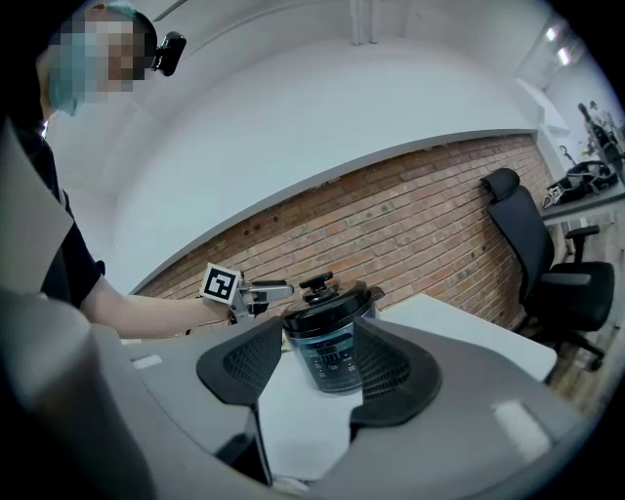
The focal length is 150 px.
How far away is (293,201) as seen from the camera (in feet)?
2.478

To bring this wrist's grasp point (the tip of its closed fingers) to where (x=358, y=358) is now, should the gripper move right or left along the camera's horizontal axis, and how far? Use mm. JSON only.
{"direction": "right", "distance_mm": 42}

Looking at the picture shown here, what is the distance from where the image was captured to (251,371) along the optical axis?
6.6 cm

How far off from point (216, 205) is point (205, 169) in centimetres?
29.8

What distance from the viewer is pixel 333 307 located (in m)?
0.272

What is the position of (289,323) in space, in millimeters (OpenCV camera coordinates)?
(-53, 165, 293)

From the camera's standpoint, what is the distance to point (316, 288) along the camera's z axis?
1.204ft

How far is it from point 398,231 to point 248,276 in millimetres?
815

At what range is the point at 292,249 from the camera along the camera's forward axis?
2.416ft

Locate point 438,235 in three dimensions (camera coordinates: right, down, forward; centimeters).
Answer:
(62.3, -5.5, 61.0)

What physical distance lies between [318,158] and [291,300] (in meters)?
0.687

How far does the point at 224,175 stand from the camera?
69.1cm

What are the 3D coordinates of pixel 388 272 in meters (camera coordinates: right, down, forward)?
(0.346, 0.122, 0.646)

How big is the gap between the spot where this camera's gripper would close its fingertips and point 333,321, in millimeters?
185

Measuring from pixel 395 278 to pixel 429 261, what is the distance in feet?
0.635

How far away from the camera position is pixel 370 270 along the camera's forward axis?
0.662m

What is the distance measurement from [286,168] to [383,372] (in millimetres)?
730

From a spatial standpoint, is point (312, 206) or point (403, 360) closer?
point (403, 360)

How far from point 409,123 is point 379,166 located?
0.287m

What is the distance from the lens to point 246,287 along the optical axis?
0.927 ft

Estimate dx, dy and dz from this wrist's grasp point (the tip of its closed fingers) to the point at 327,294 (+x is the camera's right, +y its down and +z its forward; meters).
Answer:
(0.038, 0.059, 0.230)

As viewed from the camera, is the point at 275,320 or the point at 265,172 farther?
the point at 265,172

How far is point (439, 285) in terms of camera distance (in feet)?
1.939

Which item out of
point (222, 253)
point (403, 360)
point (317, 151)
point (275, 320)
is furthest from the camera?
point (222, 253)

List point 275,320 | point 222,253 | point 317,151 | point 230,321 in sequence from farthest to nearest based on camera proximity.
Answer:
1. point 222,253
2. point 317,151
3. point 230,321
4. point 275,320

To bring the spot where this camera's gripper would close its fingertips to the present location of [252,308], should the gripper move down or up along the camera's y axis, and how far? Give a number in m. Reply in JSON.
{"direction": "down", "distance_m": 0.079}

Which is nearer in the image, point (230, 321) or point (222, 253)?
point (230, 321)
